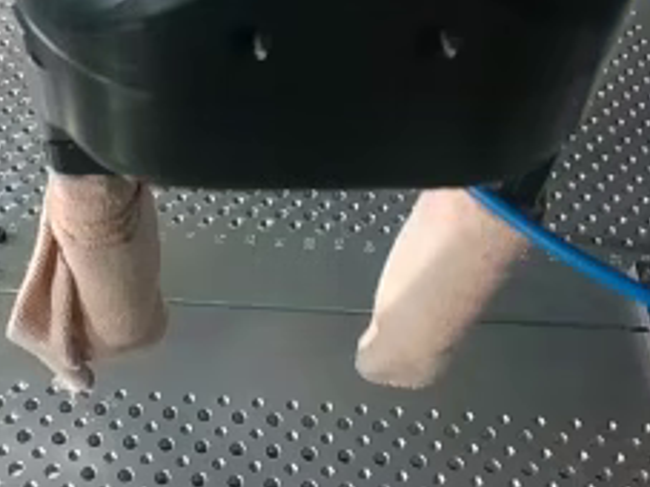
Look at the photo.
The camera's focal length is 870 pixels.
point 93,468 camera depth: 46.0cm
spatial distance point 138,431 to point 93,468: 3.3cm
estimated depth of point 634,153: 66.5cm
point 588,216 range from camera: 61.9cm
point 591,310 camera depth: 56.6cm
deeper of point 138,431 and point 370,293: point 370,293
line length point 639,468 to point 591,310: 10.7cm
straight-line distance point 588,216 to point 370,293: 16.9cm
